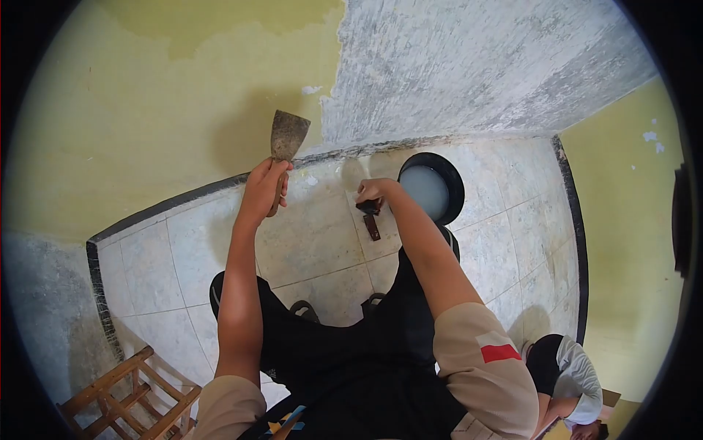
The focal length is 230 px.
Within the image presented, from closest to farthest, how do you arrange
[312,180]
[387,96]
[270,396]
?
[270,396], [387,96], [312,180]

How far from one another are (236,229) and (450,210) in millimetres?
627

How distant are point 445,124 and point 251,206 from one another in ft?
2.388

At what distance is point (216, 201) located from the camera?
2.592 feet

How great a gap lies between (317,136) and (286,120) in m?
0.262

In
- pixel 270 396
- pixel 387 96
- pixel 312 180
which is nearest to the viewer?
pixel 270 396

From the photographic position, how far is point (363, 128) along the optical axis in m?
0.648

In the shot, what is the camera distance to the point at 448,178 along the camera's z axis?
696 mm

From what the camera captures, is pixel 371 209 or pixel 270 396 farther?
pixel 371 209

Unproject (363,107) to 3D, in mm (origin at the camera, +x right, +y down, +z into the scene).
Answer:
(43, -292, 530)

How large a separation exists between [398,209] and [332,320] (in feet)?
1.786

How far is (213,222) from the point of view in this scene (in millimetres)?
783

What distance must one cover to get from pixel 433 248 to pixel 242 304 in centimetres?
33.4

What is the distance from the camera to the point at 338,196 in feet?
2.797

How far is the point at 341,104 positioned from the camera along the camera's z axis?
0.493 meters

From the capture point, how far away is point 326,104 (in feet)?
1.551

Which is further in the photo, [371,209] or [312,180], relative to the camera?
[312,180]

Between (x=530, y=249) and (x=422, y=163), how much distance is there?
2.820 ft

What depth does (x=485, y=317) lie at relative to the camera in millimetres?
222

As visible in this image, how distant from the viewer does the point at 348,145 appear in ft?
2.469

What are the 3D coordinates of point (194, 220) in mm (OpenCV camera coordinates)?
(-626, -1, 773)

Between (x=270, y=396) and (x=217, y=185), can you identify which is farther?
(x=217, y=185)

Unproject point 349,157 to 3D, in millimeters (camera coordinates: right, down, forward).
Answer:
(10, -245, 855)
